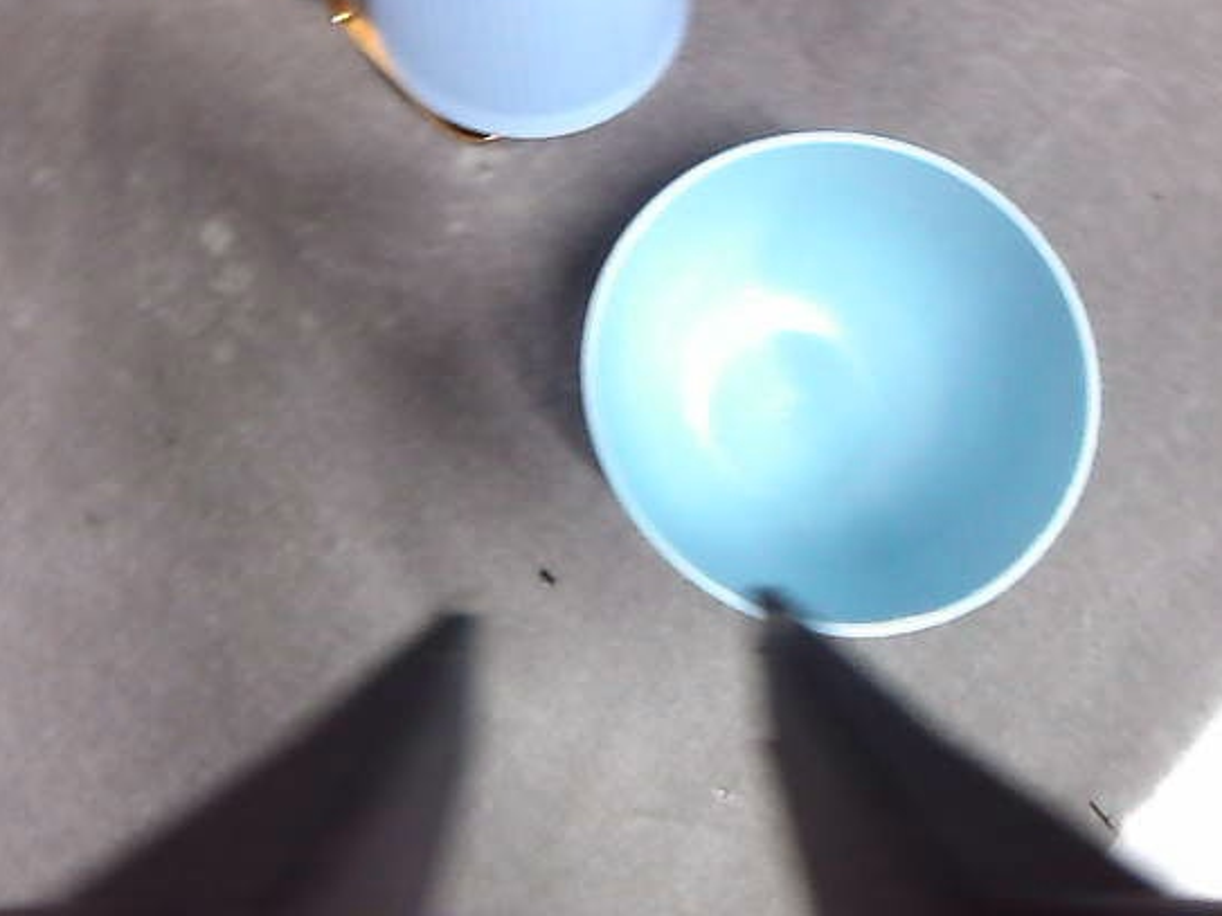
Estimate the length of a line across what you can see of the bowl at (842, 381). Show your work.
Physical size ≈ 12.6 cm
Edges: (586, 317), (1095, 445)
Size in pixels = sqrt((1095 - 586)^2 + (445 - 317)^2) = 525 px
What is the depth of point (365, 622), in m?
0.282
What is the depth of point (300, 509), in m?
0.289
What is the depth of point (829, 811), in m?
0.088
